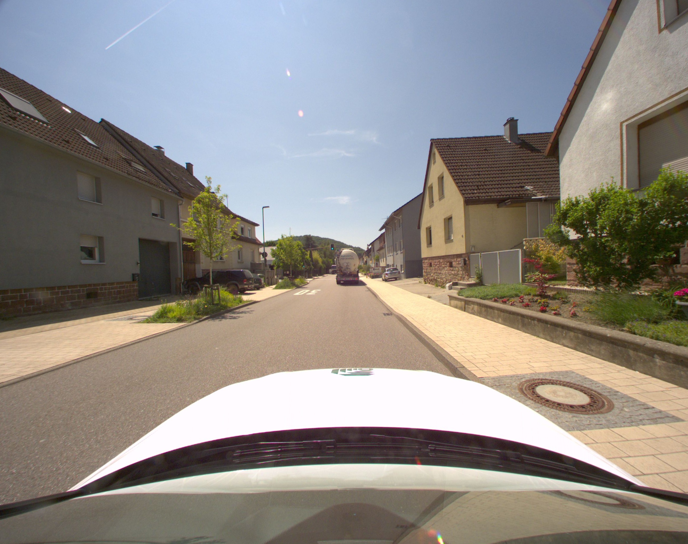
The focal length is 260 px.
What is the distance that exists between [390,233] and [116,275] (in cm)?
3045

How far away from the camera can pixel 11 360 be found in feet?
15.5

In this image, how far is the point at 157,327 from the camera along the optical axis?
299 inches

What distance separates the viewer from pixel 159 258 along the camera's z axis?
16892mm

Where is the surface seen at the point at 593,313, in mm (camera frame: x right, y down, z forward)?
(3966, 687, 4181)

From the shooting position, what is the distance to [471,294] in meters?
7.89

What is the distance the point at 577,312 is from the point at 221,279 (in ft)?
60.5

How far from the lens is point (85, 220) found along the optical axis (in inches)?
460

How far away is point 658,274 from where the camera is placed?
4988mm

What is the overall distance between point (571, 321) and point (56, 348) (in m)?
9.88

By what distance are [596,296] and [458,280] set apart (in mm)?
10435

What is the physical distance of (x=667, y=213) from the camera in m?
3.89

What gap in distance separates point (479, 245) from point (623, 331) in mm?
10183

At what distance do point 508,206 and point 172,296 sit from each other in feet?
69.4

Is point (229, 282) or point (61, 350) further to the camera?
point (229, 282)

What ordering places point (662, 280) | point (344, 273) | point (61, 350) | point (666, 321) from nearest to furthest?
point (666, 321) → point (662, 280) → point (61, 350) → point (344, 273)

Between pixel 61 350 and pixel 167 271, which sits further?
pixel 167 271

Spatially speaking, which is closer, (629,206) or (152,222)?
(629,206)

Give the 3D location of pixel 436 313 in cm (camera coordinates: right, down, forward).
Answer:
(265, 130, 782)

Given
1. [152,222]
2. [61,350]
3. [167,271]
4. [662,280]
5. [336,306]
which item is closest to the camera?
[662,280]

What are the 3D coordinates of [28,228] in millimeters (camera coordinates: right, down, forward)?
(-11937, -1562, 9604)

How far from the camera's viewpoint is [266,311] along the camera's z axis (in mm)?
10440

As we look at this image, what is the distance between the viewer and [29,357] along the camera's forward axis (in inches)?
192
